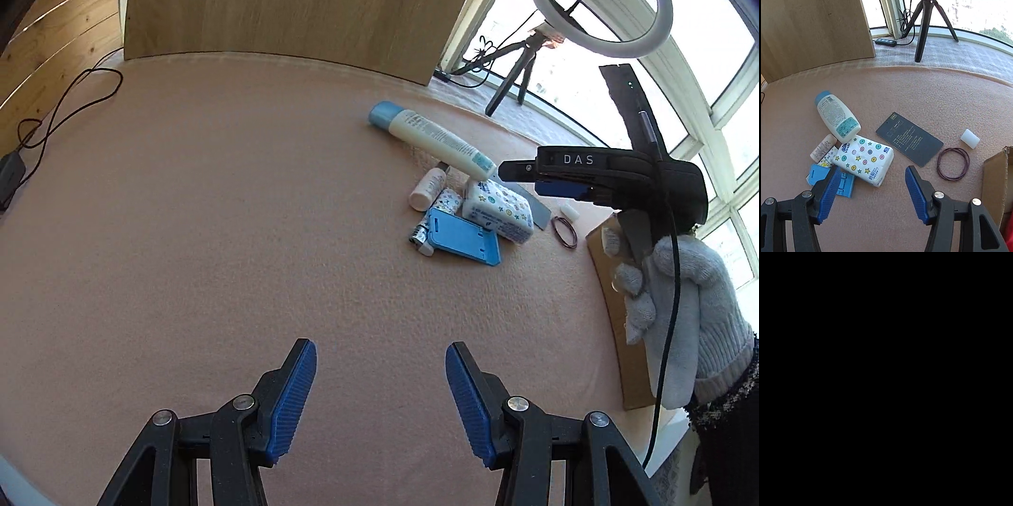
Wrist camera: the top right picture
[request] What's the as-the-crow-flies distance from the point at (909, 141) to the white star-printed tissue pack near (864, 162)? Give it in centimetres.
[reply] About 7.5cm
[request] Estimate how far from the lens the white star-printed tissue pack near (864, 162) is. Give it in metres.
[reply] About 0.167m
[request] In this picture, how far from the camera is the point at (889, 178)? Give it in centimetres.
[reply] About 18.1cm
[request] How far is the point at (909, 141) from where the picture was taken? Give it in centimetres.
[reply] About 20.1cm
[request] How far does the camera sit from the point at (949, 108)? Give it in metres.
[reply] About 0.217m
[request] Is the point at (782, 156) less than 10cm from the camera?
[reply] Nope
